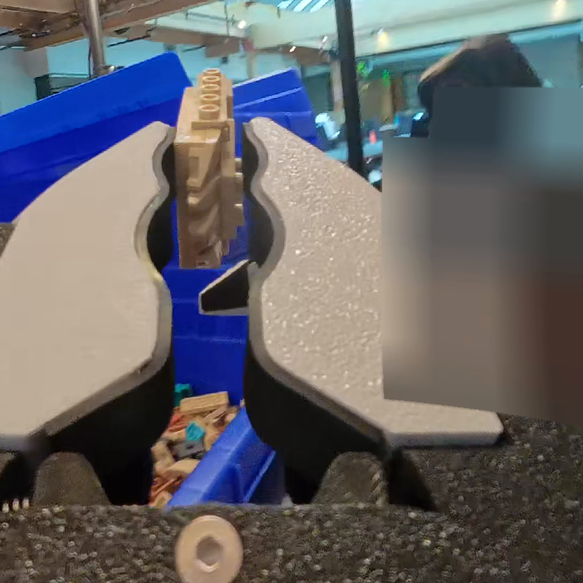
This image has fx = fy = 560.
Question: depth of the tan brick assembly at pixel (208, 178)
(1) 77 millimeters (2) 51 millimeters (3) 117 millimeters
Answer: (3) 117 millimeters

Question: closer to camera: the spot at pixel (554, 580) or the spot at pixel (206, 322)?
(1) the spot at pixel (554, 580) (2) the spot at pixel (206, 322)
Answer: (1) the spot at pixel (554, 580)

Question: The spot at pixel (41, 549) or the spot at pixel (325, 161): which one is farther away from the camera?
(1) the spot at pixel (325, 161) (2) the spot at pixel (41, 549)
Answer: (1) the spot at pixel (325, 161)

Question: Checking: how far is the single silver hex-socket screw at pixel (208, 553) from my camera right now?
(1) 18 millimeters (2) 33 millimeters (3) 58 millimeters
Answer: (3) 58 millimeters

Question: Estimate how far the tan brick assembly at pixel (208, 178) lies from the single silver hex-socket screw at pixel (208, 553) in the physical scene.
(1) 77 millimeters (2) 53 millimeters
Answer: (1) 77 millimeters

